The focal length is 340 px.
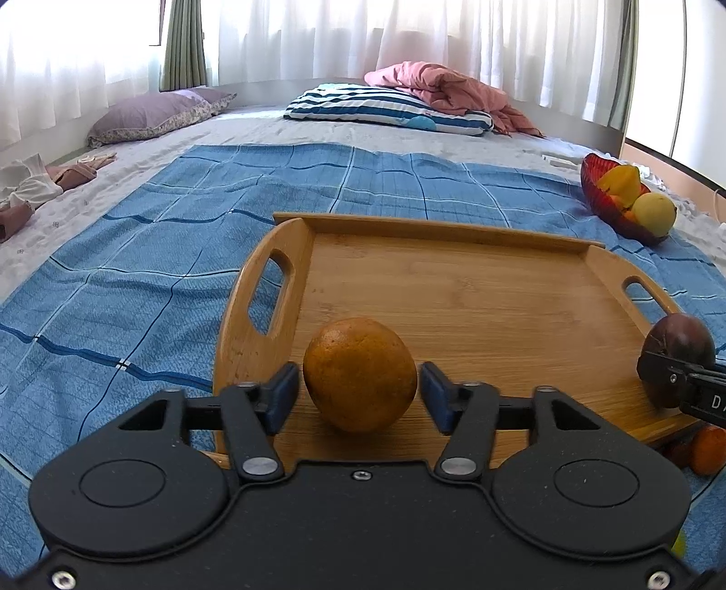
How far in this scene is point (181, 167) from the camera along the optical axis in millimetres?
471

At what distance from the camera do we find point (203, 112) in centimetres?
117.0

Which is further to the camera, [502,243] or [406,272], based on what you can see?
[502,243]

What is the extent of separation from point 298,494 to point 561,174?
91.8cm

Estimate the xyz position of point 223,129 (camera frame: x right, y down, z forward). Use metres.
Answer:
(-0.430, -0.487, 0.910)

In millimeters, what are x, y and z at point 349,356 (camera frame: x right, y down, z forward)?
(-4, 26, 125)

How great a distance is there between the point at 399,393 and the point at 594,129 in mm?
2009

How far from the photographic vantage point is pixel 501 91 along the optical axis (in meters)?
1.227

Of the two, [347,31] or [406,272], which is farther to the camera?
[347,31]

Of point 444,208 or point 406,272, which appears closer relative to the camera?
point 406,272

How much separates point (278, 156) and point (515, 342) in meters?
0.490

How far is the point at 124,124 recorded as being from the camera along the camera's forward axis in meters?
0.885

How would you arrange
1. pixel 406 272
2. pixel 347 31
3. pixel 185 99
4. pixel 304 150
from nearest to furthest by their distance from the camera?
1. pixel 406 272
2. pixel 304 150
3. pixel 185 99
4. pixel 347 31

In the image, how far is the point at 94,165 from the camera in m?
0.620

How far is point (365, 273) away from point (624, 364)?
224 millimetres

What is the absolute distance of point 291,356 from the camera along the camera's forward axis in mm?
196

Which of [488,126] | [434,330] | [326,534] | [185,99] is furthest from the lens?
[185,99]

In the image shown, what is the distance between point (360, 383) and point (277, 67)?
5.568 ft

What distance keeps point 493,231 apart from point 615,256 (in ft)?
0.487

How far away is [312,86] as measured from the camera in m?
1.414

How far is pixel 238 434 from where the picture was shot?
0.071 meters

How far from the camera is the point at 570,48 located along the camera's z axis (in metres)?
1.166

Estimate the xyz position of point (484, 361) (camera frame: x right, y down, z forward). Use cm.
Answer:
(7.8, 4.7, 20.1)
